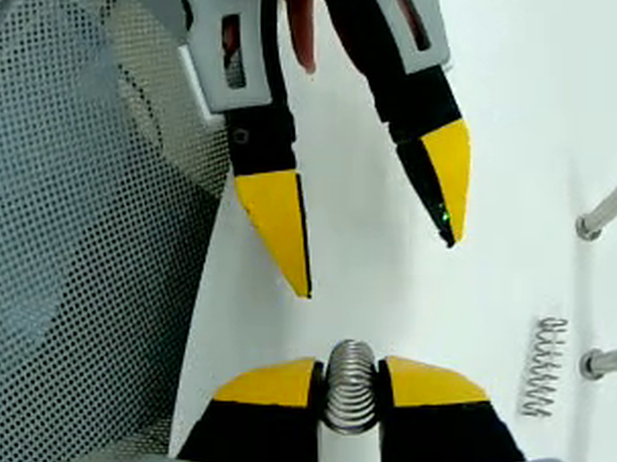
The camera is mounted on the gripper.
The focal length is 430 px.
Any spring in view? Return a boolean.
true
From the camera, how far is the spot at pixel (184, 239)? Round it.
28 centimetres
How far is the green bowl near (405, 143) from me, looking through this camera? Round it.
green bowl not visible
